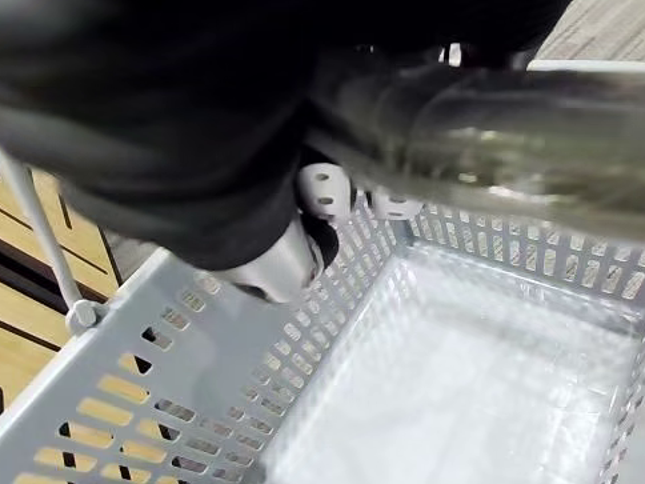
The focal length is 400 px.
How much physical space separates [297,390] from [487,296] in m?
0.167

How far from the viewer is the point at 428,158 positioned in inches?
2.37

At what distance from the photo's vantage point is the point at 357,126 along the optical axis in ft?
0.218

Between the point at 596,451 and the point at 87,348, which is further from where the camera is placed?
the point at 596,451

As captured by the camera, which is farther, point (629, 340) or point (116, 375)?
point (629, 340)

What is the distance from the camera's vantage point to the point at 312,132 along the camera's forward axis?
0.073 meters

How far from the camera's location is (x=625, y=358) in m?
0.269

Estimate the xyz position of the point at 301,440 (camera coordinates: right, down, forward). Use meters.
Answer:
(-0.016, 0.151, 0.310)

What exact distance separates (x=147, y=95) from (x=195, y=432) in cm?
24.4

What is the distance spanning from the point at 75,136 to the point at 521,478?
0.305 metres

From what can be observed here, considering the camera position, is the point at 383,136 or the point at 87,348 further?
the point at 87,348

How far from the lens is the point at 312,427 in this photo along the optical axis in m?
0.314

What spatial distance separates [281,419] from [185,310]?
14.6cm

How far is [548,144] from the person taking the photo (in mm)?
51

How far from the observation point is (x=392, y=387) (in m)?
0.313

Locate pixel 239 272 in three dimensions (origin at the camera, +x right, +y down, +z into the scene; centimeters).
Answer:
(-1.8, 0.7, 8.7)

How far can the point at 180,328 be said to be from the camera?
216 mm

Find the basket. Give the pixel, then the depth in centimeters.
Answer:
(464,390), 29.6 centimeters
